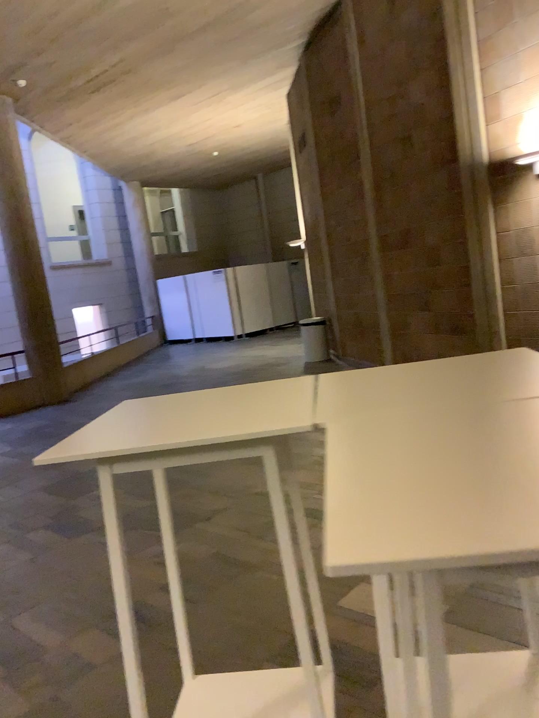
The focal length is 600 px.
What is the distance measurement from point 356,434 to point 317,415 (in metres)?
0.22

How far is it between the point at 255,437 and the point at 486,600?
1714 millimetres

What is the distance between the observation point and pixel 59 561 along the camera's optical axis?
3.53m

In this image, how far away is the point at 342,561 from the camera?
2.04 ft

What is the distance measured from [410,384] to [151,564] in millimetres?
2420

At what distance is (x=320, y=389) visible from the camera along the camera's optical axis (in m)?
1.47

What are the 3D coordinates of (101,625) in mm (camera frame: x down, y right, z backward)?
(1290, -785, -2797)

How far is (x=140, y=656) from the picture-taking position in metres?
2.45

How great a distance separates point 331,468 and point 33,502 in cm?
429

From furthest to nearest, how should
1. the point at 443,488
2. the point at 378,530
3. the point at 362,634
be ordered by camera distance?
the point at 362,634, the point at 443,488, the point at 378,530

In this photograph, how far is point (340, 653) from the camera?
2361 millimetres

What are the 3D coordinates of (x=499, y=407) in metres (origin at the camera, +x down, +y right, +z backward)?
(0.10, 0.43, -1.11)

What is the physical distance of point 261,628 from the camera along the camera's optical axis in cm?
256

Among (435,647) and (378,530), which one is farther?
(435,647)

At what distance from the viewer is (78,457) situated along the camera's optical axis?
4.28ft

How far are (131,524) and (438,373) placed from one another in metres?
3.21

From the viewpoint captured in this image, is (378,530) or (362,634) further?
(362,634)

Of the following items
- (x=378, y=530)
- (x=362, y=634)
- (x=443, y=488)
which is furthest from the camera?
(x=362, y=634)

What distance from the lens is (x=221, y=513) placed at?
12.9ft

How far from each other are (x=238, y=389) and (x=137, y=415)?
29 centimetres

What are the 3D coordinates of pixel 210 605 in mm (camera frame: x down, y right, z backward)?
(1196, -270, -2793)

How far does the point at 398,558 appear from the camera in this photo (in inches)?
24.0
